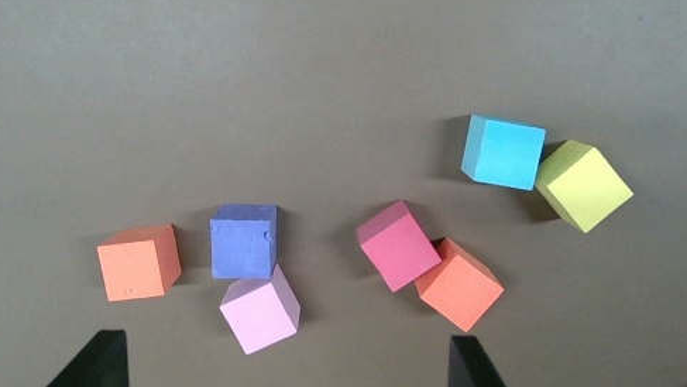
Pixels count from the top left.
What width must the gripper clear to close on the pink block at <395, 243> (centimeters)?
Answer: 5.8 cm.
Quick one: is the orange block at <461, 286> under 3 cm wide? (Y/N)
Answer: N.
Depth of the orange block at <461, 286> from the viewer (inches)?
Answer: 21.6 in.
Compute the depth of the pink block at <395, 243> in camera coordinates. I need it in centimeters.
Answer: 54.3 cm.
